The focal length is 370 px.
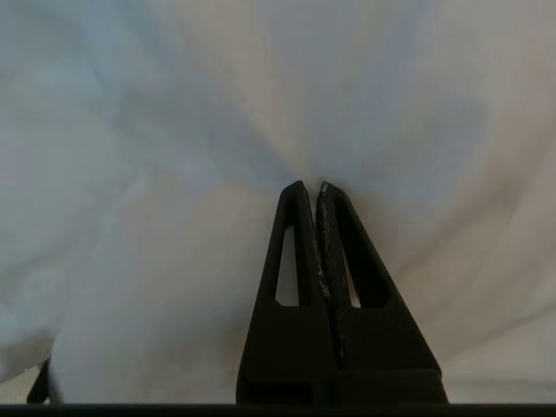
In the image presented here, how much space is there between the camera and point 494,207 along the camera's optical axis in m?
0.15

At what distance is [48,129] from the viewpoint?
20.8cm

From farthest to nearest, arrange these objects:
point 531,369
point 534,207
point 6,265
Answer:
1. point 6,265
2. point 531,369
3. point 534,207

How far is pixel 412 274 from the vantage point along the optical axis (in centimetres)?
16.2

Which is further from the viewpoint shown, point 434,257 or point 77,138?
point 77,138

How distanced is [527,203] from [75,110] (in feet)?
0.73

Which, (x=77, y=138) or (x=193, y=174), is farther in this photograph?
(x=77, y=138)

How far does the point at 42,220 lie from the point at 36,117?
5.9 cm

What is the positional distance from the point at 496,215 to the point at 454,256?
24 millimetres

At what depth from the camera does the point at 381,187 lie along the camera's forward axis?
5.34 inches

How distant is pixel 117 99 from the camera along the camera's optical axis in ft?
0.55

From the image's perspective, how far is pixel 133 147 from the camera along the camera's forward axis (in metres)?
0.18

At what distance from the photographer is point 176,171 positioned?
172 millimetres

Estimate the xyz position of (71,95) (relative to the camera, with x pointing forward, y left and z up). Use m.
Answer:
(0.198, 0.108, 0.059)

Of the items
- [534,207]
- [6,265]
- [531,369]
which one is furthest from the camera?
[6,265]

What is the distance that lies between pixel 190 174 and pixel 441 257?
0.380 ft

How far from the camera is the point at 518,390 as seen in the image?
0.19 m

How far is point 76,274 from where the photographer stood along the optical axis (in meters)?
0.23

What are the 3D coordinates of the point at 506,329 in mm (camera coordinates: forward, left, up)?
(184, -115, -61)

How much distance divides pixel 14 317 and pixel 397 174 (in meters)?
0.27

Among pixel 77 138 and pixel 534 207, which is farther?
pixel 77 138

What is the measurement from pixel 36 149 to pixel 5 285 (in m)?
0.10

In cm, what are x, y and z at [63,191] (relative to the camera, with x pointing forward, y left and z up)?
(21.3, 12.1, 1.0)
